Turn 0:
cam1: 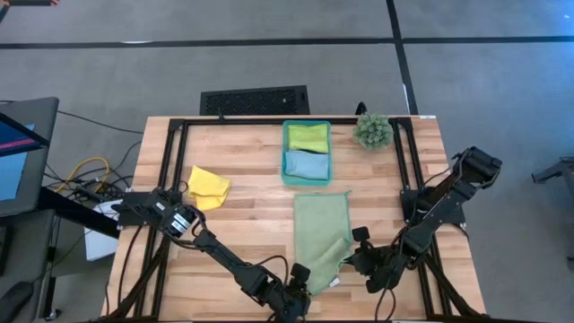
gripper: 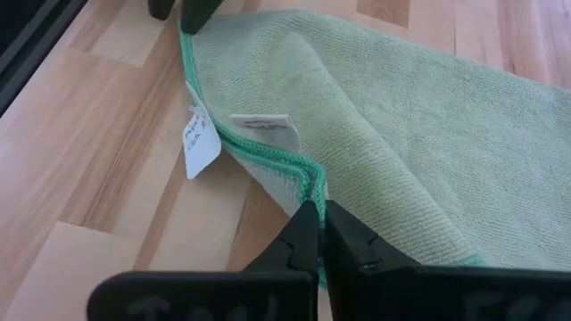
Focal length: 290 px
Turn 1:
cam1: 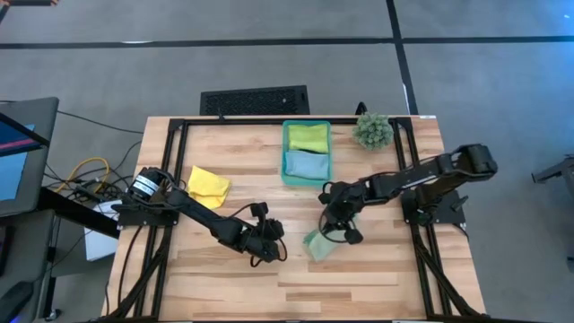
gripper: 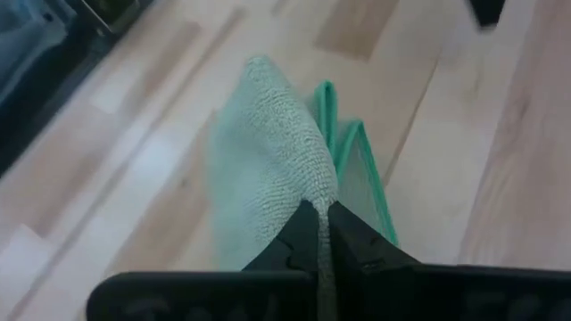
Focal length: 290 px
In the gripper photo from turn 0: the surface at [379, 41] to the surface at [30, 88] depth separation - 0.055 m
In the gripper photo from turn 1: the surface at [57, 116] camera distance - 0.256 m
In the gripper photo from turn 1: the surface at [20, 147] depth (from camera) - 0.248 m
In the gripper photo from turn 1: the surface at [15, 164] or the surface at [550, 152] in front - The surface at [550, 152]
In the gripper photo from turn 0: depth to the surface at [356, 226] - 0.082 m
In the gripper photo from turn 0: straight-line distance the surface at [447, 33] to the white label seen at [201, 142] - 0.229 m
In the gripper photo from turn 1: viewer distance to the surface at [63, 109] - 0.258 m
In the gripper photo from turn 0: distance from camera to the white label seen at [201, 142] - 0.161 m
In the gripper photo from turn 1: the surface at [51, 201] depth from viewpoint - 0.217 m
